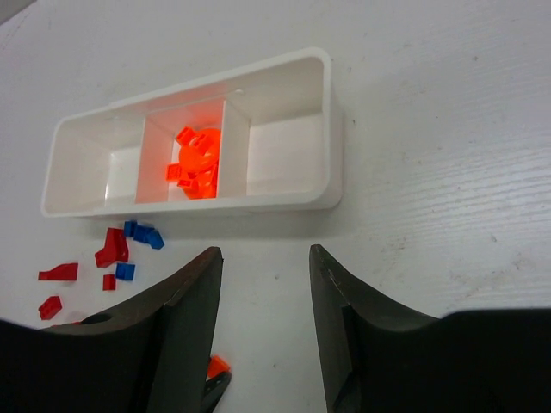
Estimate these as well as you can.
Between pixel (52,322) and the long white tray at (293,64), what's closest to the camera?
[1] pixel (52,322)
[2] the long white tray at (293,64)
Answer: 2
Between pixel (65,45) and pixel (385,83), what's closest to the camera?
[1] pixel (65,45)
[2] pixel (385,83)
Answer: 2
Between pixel (18,196) and pixel (301,233), what's closest to the camera?
[1] pixel (18,196)
[2] pixel (301,233)
Answer: 2
From pixel (18,196), how far is the long white tray at (293,64)?
[1] 893 millimetres
[2] 1837 millimetres
[3] 435 millimetres
Answer: 3
Tell me the distance from the camera to pixel (455,21).
[1] 817 millimetres
[2] 234 millimetres
[3] 1527 millimetres
[4] 437 millimetres
Answer: 2
Estimate the camera's range to pixel (430,209).
[1] 219 millimetres
[2] 148 millimetres
Answer: 1
Judging from the image, how far is pixel (455,21) from pixel (430,209)?
[1] 579 millimetres
[2] 134 millimetres
[3] 278 millimetres
[4] 1206 millimetres
Answer: 2
